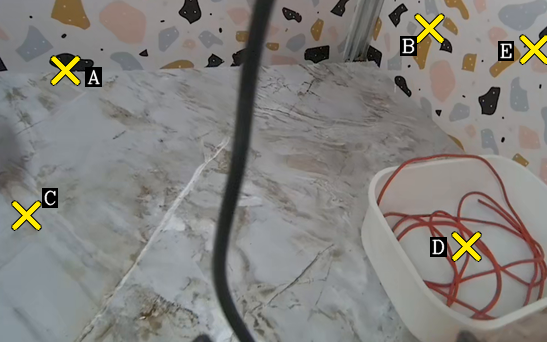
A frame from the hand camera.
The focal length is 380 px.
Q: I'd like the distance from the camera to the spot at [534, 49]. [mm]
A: 433 mm
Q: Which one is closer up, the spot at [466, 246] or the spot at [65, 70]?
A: The spot at [466, 246]
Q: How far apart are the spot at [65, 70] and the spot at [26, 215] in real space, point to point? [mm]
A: 284 mm
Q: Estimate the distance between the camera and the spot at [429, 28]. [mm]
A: 577 mm
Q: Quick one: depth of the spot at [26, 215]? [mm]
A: 355 mm
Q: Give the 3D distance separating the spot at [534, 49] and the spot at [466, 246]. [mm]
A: 263 mm
